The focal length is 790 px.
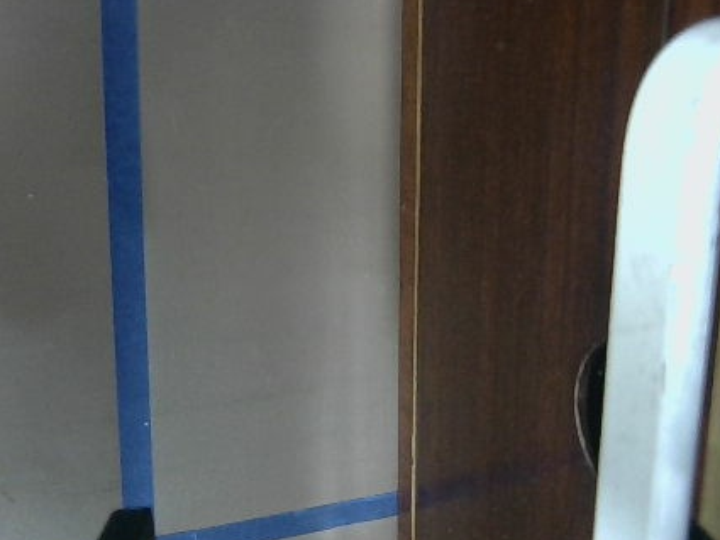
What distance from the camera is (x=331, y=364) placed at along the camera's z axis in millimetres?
274

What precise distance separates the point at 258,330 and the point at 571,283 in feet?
0.35

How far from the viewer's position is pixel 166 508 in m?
0.26

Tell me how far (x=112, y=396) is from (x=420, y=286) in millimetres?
105

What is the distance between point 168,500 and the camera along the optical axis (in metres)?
0.26

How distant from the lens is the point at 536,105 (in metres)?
0.20

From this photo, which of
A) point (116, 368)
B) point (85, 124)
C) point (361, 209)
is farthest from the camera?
point (361, 209)

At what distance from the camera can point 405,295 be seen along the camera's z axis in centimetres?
27.4

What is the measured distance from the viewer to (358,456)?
0.29 meters

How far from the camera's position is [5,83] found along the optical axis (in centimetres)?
21.3

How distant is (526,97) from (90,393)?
6.16 inches

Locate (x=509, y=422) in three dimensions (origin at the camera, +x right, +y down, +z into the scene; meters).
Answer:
(0.043, 0.044, 0.230)

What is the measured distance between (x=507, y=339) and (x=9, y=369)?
0.15m

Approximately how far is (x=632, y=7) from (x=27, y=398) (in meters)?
0.20

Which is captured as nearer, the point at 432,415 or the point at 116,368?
the point at 116,368

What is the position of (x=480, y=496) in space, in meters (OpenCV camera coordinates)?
(0.037, 0.071, 0.249)

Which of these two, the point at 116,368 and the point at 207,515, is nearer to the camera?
the point at 116,368

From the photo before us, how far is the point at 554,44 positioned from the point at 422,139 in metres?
0.07

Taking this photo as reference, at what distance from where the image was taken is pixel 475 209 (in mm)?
231

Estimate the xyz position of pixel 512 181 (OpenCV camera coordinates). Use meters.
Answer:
(0.041, -0.024, 0.214)

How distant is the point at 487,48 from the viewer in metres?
0.22

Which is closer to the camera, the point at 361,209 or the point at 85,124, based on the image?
the point at 85,124

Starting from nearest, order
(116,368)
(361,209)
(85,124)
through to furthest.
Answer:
(85,124), (116,368), (361,209)
